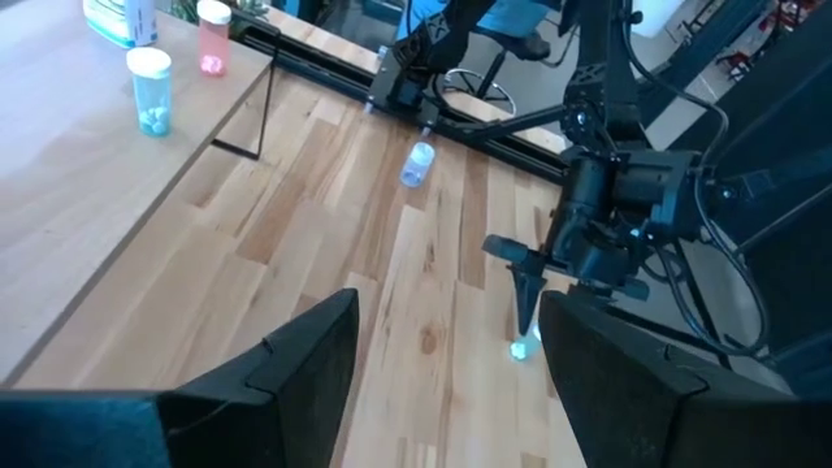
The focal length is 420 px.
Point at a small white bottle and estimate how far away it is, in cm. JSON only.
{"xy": [420, 157], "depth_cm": 59.2}
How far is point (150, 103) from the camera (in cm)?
30.7
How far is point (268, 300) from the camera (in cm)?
43.7
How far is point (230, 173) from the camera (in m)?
0.518
